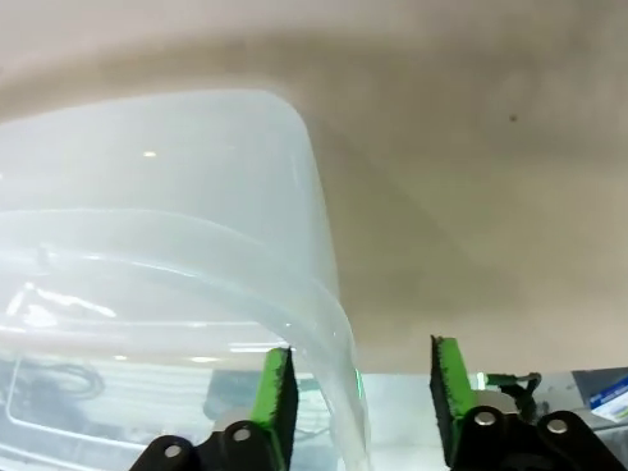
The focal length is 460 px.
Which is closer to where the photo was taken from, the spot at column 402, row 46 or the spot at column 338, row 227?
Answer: the spot at column 402, row 46
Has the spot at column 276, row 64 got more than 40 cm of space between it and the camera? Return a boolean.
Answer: false
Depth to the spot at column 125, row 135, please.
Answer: 16.8 cm
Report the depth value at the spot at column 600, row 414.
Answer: 115.7 cm
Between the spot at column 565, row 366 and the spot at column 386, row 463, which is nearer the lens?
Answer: the spot at column 565, row 366
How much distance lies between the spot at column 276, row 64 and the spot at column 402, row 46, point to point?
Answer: 4.1 cm
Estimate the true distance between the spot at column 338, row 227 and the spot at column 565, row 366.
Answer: 18.3 cm
